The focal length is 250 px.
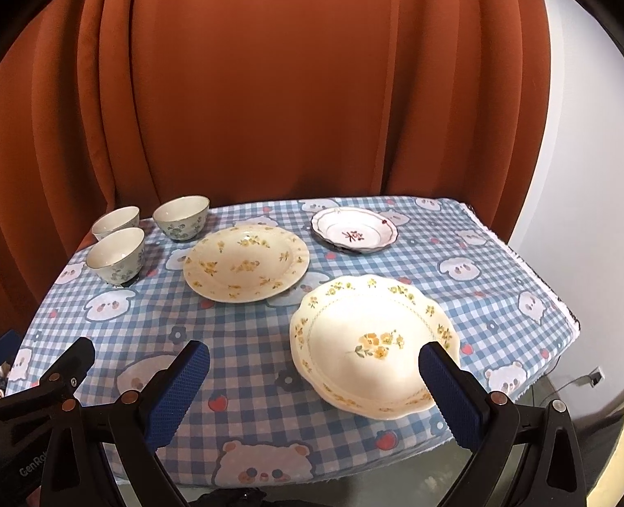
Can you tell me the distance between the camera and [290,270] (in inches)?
14.68

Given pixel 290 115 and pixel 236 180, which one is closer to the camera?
pixel 290 115

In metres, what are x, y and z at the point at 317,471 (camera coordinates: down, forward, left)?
(0.207, 0.174, -0.005)

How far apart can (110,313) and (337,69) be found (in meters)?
0.666

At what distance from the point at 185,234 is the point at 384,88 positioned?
0.562 metres

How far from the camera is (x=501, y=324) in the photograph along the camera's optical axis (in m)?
0.333

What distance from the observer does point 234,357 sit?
0.280 metres

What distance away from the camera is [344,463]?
18.1 centimetres

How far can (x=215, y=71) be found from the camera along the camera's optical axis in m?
0.413

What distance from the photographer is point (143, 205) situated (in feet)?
1.797

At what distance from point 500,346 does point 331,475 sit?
0.315 m

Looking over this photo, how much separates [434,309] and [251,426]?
0.278m

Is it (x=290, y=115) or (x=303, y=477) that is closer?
(x=303, y=477)

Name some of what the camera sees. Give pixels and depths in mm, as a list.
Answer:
- checked tablecloth (250, 335): 310 mm

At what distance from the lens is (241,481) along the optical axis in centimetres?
15.8

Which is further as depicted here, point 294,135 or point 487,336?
point 294,135

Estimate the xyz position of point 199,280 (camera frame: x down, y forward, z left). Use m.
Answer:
(0.037, 0.344, 0.166)

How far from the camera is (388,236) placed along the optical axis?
494 mm
